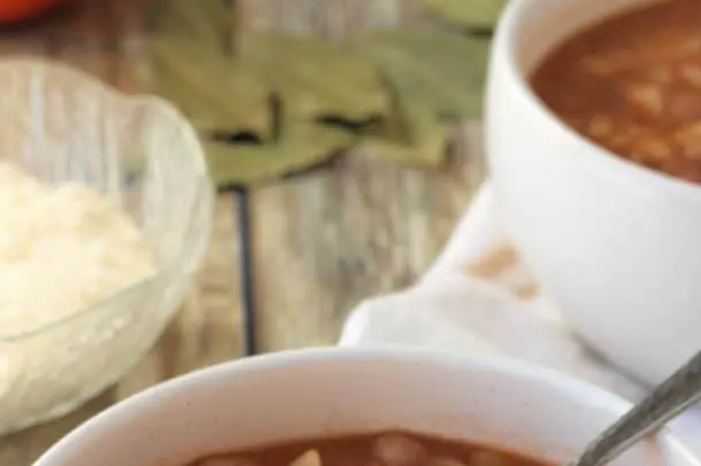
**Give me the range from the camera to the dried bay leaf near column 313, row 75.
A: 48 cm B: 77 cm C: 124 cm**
B

